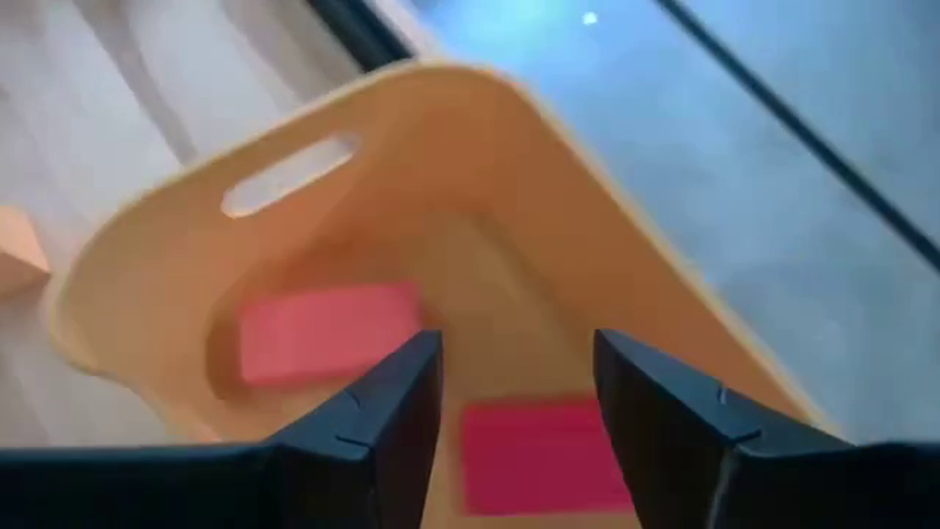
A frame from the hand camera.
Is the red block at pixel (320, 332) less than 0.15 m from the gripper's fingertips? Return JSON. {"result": true}
